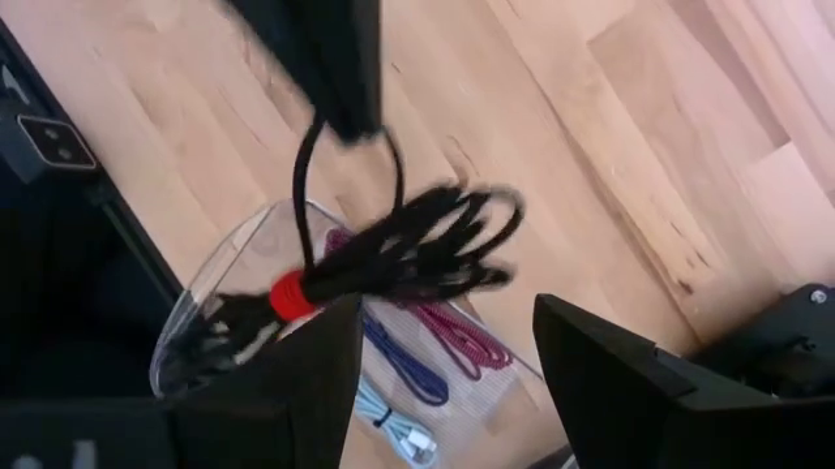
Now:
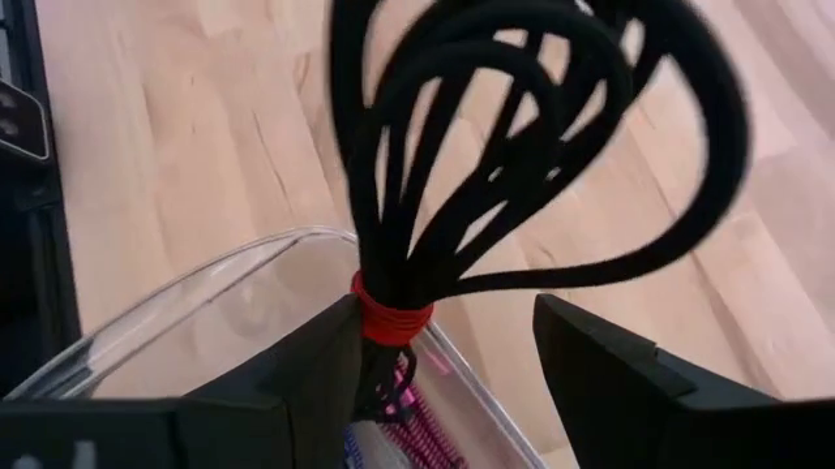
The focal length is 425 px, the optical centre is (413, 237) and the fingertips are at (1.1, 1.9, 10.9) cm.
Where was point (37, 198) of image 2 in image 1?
[102, 193]
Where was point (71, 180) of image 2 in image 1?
[115, 174]
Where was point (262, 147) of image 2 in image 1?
[238, 118]
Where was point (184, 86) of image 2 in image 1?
[161, 77]
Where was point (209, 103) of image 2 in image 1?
[186, 89]
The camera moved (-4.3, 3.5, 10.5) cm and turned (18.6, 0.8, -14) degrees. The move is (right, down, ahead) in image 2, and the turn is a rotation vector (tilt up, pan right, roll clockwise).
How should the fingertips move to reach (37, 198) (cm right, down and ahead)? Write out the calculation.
Match in image 1: (102, 193)
Lens distortion: small
Corrected for the turn = (102, 193) rotated by (-18.6, -0.8, 14) degrees = (99, 255)
Disparity in x = 99 - 37 = 62 px
Pixels from centre = 99 - 413 = -314 px
Depth = (focal length * move right - pixels from centre * move ahead) / disparity = (425 * (-4.3) - (-314) * 10.5) / 62 = (-1827.5 - (-3297)) / 62 = 1469.5 / 62 = 23.7 cm
Right of the camera: about -21.3 cm
Down from the camera: about -2.2 cm
Offset = (right, down, depth) - fingertips = (-21.3, -2.2, 23.7) - (1.1, 1.9, 10.9) = (-22.4, -4.1, 12.8) cm
Between the fingers? no
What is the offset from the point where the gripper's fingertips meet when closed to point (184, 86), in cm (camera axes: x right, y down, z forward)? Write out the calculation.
Match in image 1: (161, 77)
Lens distortion: small
Corrected for the turn = (161, 77) rotated by (-18.6, -0.8, 14) degrees = (201, 169)
Disparity in y = 169 - 86 = 83 px
Pixels from centre = 169 - 237 = -68 px
Depth = (focal length * move down - pixels from centre * move ahead) / disparity = (425 * 3.5 - (-68) * 10.5) / 83 = (1487.5 - (-714)) / 83 = 2201.5 / 83 = 26.5 cm
Right of the camera = (x - centre x) * depth / focal length = (184 - 413) * 26.5 / 425 = -14.3 cm
Down from the camera = (y - centre y) * depth / focal length = (86 - 237) * 26.5 / 425 = -9.4 cm
Offset = (right, down, depth) - fingertips = (-14.3, -9.4, 26.5) - (1.1, 1.9, 10.9) = (-15.4, -11.3, 15.6) cm
Between the fingers? no
